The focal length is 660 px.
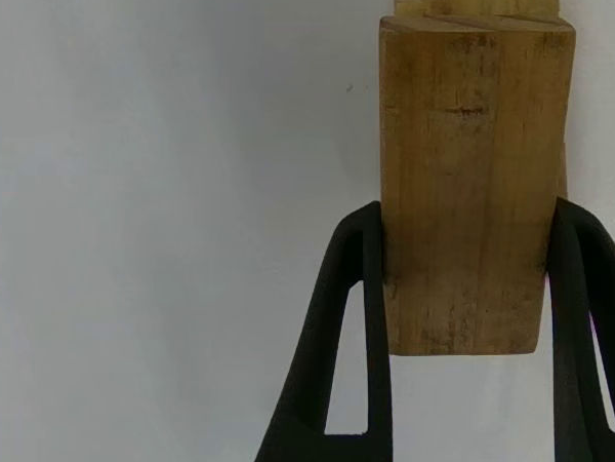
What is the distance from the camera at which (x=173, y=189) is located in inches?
8.20

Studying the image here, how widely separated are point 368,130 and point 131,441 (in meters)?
0.139

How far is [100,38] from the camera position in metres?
0.193

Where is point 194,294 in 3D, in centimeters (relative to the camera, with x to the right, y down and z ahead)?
(-3.6, 2.1, 22.1)

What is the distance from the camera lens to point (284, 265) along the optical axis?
21.4 cm

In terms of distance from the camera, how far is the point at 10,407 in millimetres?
238

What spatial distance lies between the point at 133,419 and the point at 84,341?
0.109ft

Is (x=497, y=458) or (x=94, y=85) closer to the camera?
(x=94, y=85)

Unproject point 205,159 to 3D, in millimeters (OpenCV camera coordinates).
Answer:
(-29, -21, 204)

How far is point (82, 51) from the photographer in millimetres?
195

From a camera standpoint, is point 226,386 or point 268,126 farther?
point 226,386

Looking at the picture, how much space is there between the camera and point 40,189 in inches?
8.33

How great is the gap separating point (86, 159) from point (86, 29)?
0.037 metres

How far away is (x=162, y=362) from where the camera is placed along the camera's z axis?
0.755 ft

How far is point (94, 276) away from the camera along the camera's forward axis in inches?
8.71

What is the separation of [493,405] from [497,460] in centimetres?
2.6

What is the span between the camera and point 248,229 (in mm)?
211

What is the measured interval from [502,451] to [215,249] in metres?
0.126

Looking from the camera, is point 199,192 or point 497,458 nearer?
point 199,192

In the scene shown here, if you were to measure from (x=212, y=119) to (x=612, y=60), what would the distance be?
117mm

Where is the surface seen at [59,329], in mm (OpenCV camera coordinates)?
(-80, 32, 228)
